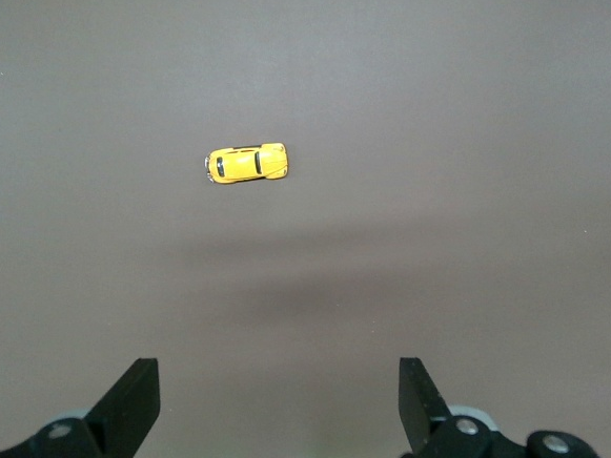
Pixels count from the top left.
<question>Compute the lateral displacement of the car @ column 233, row 164 from the center of the fingertips. Answer in a sentence.</question>
<answer>For the fingers to line up with the car @ column 233, row 164, the hand should shift 8.5 centimetres left.</answer>
<question>How far away along the pointing direction is the car @ column 233, row 164 from the gripper fingertips? Answer in a sentence.</question>
<answer>The gripper's remaining advance to be level with the car @ column 233, row 164 is 37.7 centimetres.</answer>
